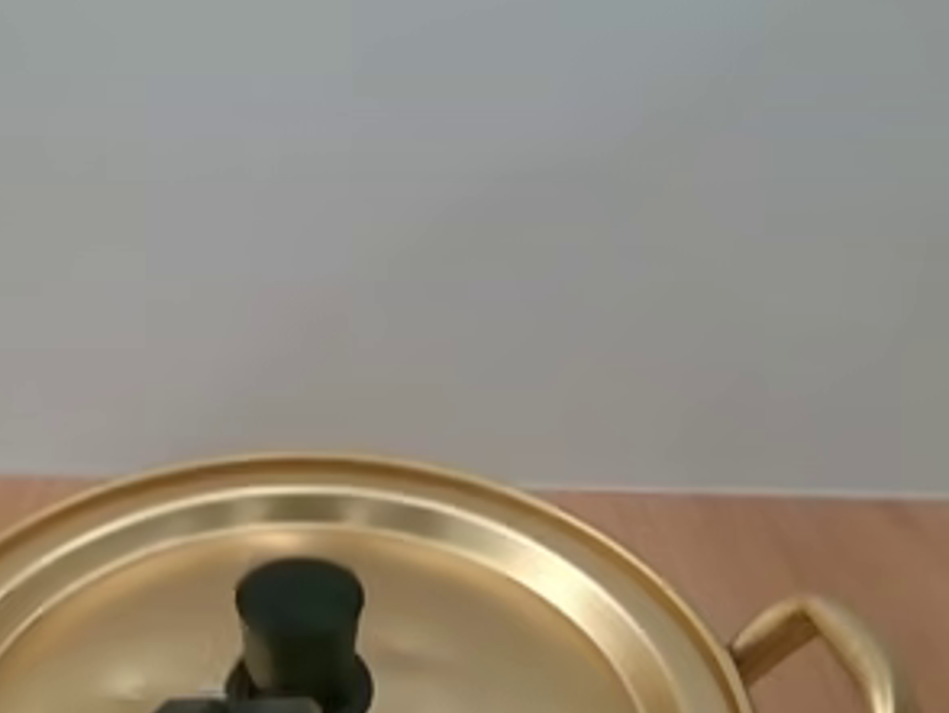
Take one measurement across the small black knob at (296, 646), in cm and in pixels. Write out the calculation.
True size ≈ 1.9 cm
Edges: (243, 650), (355, 642)
Size in the image = √((355 - 243)² + (650 - 642)²) = 112 px
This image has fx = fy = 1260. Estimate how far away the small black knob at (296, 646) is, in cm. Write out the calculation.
Distance from the camera = focal length × true size / size in the image = 1260 × 1.9 / 112 = 21.4 cm
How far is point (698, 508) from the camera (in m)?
0.437
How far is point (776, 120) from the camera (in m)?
0.380
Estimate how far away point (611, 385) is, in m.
0.425
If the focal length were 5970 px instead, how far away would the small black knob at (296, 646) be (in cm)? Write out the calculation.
Distance from the camera = focal length × true size / size in the image = 5970 × 1.9 / 112 = 101.3 cm
